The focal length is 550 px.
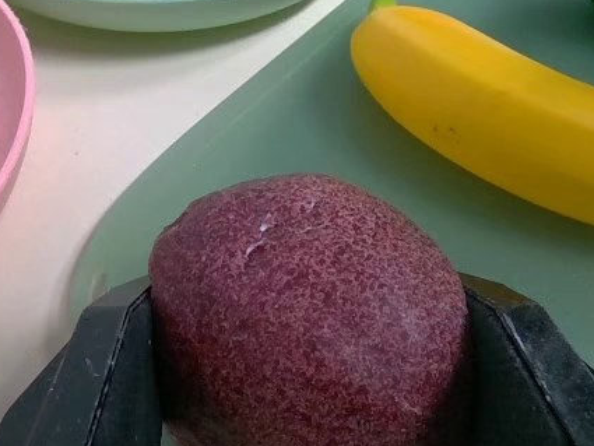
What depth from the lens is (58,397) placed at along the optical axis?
0.207 ft

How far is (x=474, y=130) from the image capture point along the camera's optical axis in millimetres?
151

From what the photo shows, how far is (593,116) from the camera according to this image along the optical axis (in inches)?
5.69

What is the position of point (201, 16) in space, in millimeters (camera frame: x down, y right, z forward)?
(-72, -33, 192)

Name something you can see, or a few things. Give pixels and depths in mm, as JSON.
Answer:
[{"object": "dark red-purple fruit", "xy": [308, 344], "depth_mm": 75}]

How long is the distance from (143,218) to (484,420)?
0.350ft

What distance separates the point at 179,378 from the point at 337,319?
0.085ft

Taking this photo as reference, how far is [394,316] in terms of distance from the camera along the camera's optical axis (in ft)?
0.26

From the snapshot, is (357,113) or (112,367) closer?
(112,367)

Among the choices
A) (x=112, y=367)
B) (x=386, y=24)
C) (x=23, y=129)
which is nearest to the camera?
(x=112, y=367)

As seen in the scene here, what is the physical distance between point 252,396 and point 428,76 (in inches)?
4.47

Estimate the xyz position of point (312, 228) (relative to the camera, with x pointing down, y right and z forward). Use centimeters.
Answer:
(0.1, 0.2, 8.6)

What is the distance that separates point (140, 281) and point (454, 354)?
52mm

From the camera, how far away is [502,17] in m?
0.22

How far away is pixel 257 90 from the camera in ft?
0.63

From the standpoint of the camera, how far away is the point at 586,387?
0.226 ft

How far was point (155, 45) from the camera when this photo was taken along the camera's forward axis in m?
0.21

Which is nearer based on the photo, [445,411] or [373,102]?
[445,411]
